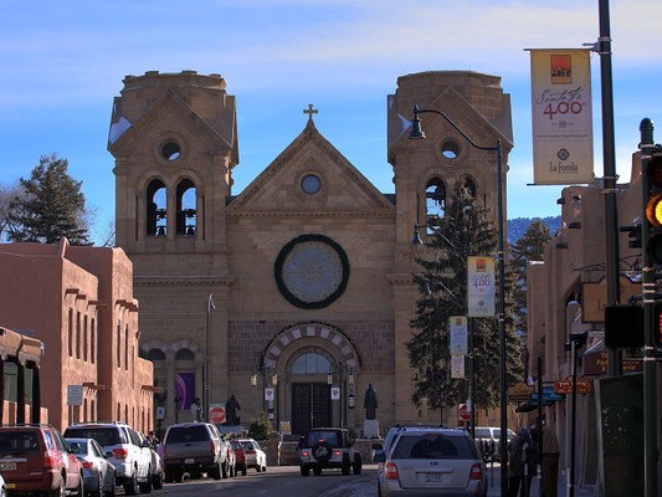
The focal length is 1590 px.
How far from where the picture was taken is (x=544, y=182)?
2068 cm

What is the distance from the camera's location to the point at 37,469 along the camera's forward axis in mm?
27467

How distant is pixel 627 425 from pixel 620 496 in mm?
840

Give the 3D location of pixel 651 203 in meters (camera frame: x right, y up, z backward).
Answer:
(2.67, 0.38, -13.25)

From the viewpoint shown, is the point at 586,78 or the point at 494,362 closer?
the point at 586,78

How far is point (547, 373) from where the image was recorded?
5251 cm

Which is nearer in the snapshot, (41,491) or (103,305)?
(41,491)

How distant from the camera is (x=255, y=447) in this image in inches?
2463

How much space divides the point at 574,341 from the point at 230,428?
43.4 metres

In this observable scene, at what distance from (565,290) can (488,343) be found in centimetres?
2307

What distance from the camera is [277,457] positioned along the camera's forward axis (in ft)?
252

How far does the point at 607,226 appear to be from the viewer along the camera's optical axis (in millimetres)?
20066

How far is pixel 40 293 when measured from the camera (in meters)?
52.2

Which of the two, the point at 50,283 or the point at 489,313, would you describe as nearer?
the point at 489,313

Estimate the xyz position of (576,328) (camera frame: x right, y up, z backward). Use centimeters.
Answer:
(644, -210, -4169)

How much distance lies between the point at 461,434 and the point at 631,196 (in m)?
10.5

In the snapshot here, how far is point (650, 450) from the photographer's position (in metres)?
13.8

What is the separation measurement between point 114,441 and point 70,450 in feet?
18.2

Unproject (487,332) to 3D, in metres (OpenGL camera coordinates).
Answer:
(6.90, -3.70, -70.13)

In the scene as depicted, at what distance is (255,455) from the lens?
61.9m

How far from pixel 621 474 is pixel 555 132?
4542mm

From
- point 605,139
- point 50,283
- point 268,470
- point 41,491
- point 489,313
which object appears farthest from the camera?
point 268,470

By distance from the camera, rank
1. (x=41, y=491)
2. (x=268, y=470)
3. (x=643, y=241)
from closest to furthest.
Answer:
(x=643, y=241)
(x=41, y=491)
(x=268, y=470)
